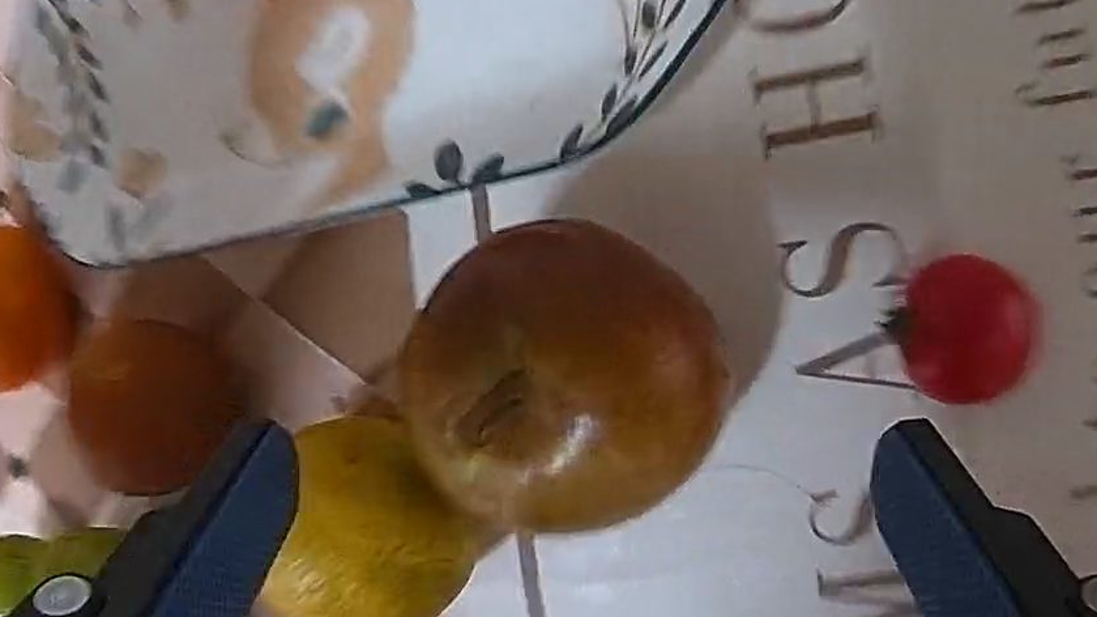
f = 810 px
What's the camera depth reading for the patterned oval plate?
Roughly 0.167m.

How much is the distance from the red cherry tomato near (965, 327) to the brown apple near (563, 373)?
Roughly 0.079m.

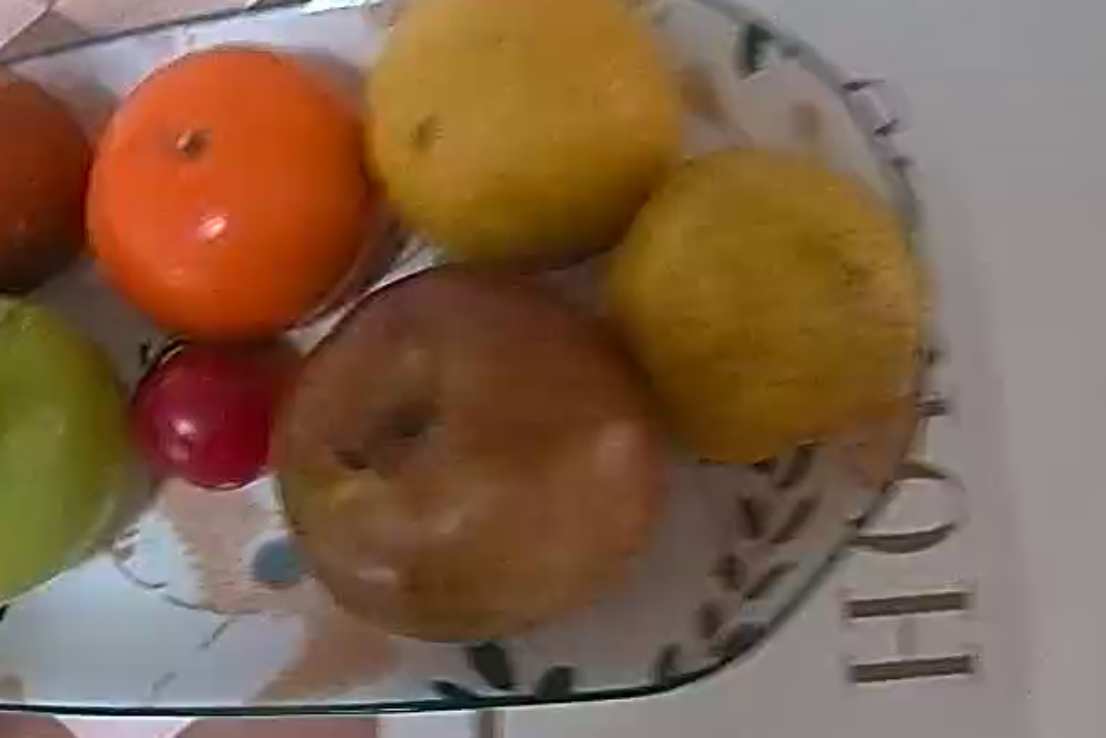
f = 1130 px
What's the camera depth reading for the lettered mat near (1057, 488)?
Roughly 0.221m.

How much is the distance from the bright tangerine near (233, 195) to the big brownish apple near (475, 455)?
Roughly 0.074m.

